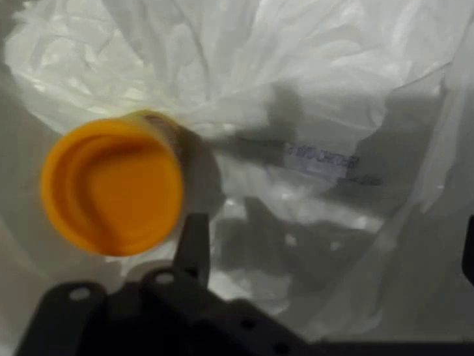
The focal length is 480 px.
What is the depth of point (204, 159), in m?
0.218
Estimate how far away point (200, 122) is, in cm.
21.2
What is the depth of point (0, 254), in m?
0.168
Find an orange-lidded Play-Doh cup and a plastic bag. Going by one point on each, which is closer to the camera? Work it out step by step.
Orange-lidded Play-Doh cup: pixel (122, 199), depth ≈ 17.3 cm
Plastic bag: pixel (247, 25), depth ≈ 20.1 cm
Depths: 17.3 < 20.1
Closer to the camera: orange-lidded Play-Doh cup
